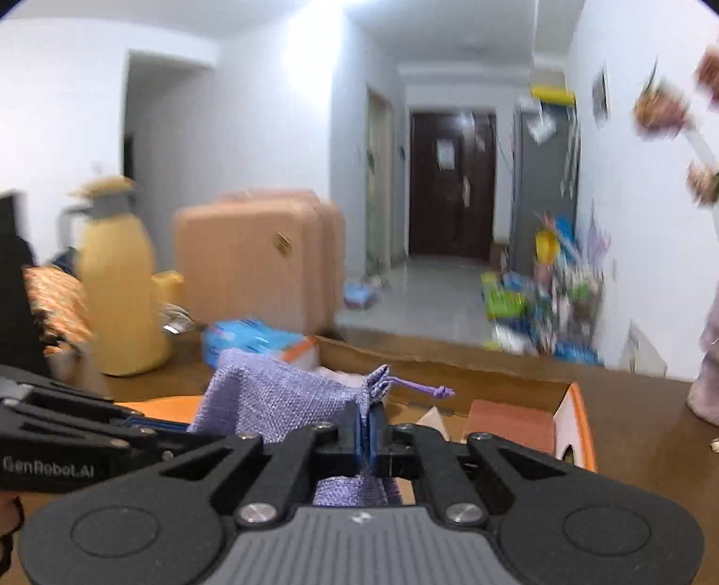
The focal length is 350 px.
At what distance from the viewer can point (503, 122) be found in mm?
3951

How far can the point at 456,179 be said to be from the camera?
442.8cm

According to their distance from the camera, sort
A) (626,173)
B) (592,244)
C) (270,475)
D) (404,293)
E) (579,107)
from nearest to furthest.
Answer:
1. (270,475)
2. (626,173)
3. (592,244)
4. (579,107)
5. (404,293)

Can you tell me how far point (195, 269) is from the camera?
599 millimetres

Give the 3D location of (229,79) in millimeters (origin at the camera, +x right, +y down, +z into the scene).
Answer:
(-1265, -2125, 2819)

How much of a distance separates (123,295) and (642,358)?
1516 millimetres

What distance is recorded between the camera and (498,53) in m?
3.085

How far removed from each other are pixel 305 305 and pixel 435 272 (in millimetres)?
3774

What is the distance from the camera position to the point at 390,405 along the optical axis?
1.365ft

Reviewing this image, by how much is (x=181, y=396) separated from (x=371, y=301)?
269.9 cm

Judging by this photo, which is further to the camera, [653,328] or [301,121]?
[301,121]

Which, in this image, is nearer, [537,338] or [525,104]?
[537,338]

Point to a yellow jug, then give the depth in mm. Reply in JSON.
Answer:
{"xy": [117, 279], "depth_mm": 447}

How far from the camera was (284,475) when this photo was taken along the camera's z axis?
0.067 meters

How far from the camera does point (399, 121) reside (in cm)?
418.8

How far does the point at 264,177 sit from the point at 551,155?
8.065 feet

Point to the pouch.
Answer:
[273,397]

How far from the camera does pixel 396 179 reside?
430.3 cm

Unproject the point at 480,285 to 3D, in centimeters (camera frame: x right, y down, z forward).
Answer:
(131.8, -9.1, 366.7)

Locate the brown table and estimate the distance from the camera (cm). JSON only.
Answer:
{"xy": [654, 440], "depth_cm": 30.0}
